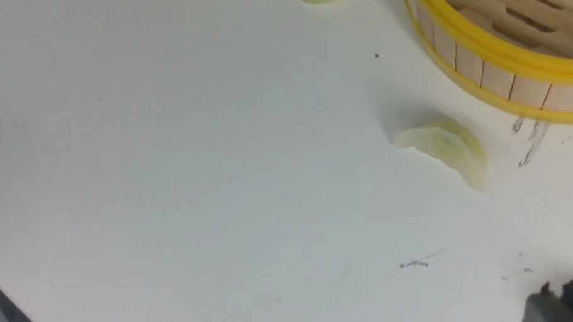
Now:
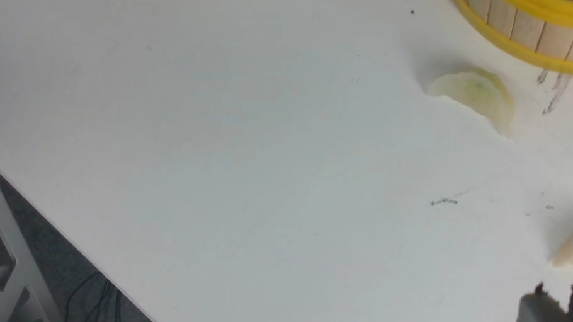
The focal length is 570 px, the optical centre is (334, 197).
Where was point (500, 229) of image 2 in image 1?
[475, 295]
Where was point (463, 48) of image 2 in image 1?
[432, 94]
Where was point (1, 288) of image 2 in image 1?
out of view
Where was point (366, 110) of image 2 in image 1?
[329, 163]
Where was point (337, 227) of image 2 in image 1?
[301, 294]
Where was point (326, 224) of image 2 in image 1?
[289, 290]
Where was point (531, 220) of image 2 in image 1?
[508, 285]
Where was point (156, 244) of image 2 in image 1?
[110, 313]
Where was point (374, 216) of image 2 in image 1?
[339, 281]
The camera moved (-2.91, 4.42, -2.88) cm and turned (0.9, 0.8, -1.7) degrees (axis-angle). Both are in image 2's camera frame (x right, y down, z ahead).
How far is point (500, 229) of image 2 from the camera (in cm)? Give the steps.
In image 1: (475, 295)
Lens distortion: small
With the camera's turn undone = (475, 295) rotated by (-0.9, -0.8, 1.7) degrees = (464, 308)
Disparity in y = 308 − 229 = 79 px
Pixels from centre = 308 − 197 = 111 px
Depth = (focal length × move down − pixels from centre × move ahead) ÷ disparity = (570 × 4.42 − 111 × (-2.88)) ÷ 79 = (2519.4 − (-319.68)) ÷ 79 = 2839.08 ÷ 79 = 35.9 cm
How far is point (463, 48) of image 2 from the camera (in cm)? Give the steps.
In image 1: (432, 94)
Lens distortion: small
With the camera's turn undone = (432, 94) rotated by (-0.9, -0.8, 1.7) degrees = (426, 106)
Disparity in y = 106 − 48 = 58 px
Pixels from centre = 106 − 197 = -91 px
Depth = (focal length × move down − pixels from centre × move ahead) ÷ disparity = (570 × 4.42 − (-91) × (-2.88)) ÷ 58 = (2519.4 − 262.08) ÷ 58 = 2257.32 ÷ 58 = 38.9 cm
